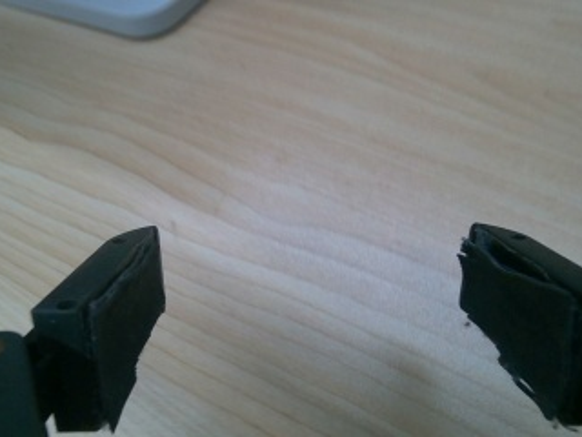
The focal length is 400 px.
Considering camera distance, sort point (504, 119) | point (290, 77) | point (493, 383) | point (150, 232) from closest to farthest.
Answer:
point (150, 232)
point (493, 383)
point (504, 119)
point (290, 77)

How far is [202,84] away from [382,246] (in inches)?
4.84

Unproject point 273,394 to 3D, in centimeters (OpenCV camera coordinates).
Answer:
(-0.5, 5.3, 11.9)

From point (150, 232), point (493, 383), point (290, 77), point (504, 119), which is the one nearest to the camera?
point (150, 232)

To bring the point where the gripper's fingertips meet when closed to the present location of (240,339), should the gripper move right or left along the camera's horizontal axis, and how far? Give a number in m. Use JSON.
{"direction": "left", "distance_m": 0.022}

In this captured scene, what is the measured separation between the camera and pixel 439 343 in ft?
0.407

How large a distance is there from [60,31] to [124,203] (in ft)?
0.486

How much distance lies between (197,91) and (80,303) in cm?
15.5

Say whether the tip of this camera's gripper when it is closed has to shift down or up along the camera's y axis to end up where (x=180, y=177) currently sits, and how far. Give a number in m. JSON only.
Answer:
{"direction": "up", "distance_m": 0.024}

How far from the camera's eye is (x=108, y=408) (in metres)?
0.066

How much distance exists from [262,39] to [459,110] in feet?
0.361

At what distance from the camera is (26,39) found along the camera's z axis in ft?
0.767

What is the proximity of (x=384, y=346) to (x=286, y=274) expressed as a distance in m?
0.040

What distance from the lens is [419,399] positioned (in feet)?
0.380

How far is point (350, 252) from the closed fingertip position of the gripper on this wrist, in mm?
34

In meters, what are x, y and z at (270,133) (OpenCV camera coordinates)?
(-0.009, -0.038, 0.177)

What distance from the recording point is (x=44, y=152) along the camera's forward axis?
18.1 cm

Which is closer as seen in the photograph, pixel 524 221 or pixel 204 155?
pixel 524 221

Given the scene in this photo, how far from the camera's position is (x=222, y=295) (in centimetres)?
13.7

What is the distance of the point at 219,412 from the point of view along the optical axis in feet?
0.385

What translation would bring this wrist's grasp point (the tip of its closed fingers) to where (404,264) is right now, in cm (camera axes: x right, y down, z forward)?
(3.4, 1.0, 2.6)

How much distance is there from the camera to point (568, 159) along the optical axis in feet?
0.519

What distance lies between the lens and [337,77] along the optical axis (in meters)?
0.194

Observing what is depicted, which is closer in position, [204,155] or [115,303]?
[115,303]

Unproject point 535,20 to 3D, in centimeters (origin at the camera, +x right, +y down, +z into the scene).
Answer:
(12.6, -10.2, 20.7)

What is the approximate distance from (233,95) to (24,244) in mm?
112
